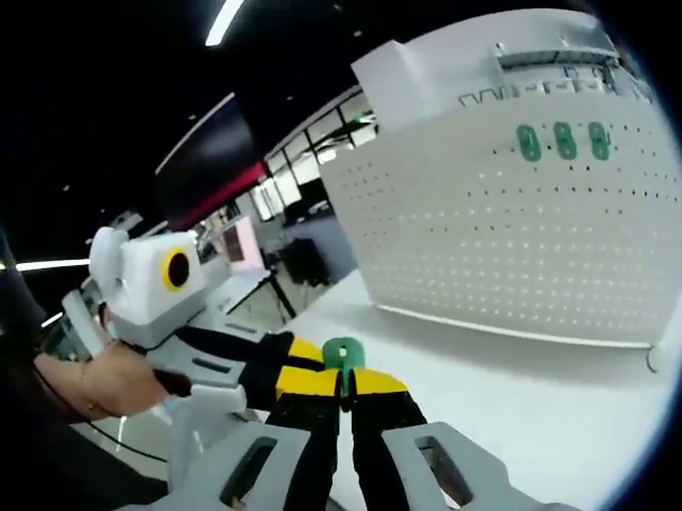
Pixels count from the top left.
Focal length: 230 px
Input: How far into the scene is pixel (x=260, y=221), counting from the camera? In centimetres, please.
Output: 567.5
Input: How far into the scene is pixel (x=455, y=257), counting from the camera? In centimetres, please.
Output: 33.6
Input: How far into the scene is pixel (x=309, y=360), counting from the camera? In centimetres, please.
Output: 13.5
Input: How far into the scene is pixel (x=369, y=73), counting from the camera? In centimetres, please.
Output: 208.9
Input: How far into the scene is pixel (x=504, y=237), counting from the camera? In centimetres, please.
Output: 25.8
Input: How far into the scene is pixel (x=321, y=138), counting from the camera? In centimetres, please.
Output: 403.6
